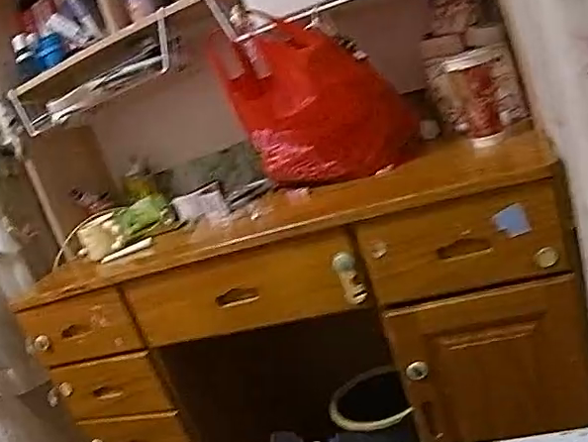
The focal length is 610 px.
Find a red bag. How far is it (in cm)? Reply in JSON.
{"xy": [318, 116], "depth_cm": 106.1}
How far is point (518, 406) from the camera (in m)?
1.045
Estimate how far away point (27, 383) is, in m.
1.397
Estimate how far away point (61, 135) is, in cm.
151.5
